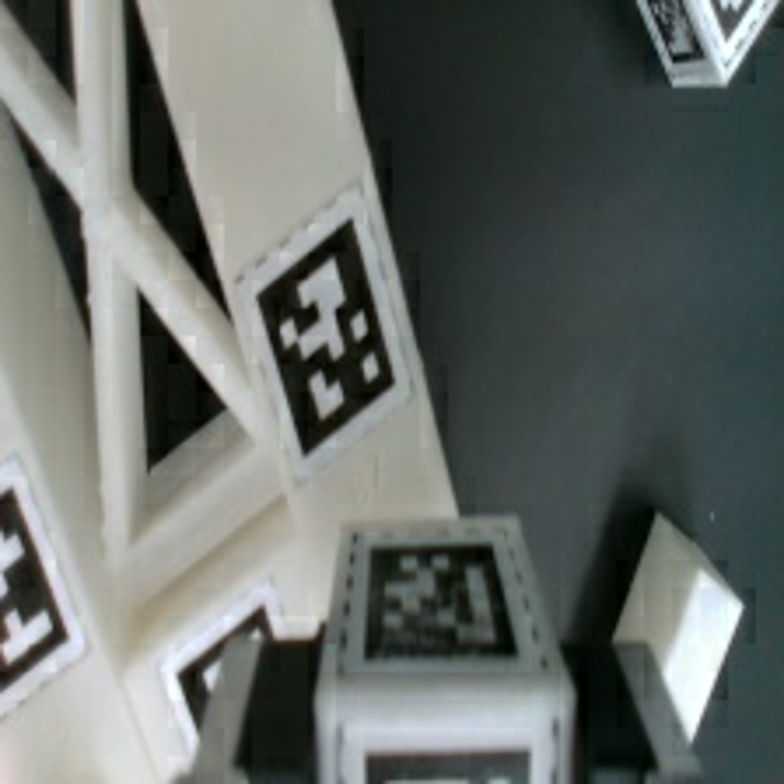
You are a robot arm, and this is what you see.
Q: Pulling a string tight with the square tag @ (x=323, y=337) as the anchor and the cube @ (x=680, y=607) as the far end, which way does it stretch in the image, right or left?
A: right
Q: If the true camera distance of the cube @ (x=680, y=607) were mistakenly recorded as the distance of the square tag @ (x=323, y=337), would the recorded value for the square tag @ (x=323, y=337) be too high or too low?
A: too high
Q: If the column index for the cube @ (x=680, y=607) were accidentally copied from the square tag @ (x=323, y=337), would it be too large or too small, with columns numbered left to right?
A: too small
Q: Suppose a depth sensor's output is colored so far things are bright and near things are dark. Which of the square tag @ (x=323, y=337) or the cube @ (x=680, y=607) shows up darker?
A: the square tag
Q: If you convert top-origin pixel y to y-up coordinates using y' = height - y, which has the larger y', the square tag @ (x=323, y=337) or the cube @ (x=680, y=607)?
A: the square tag
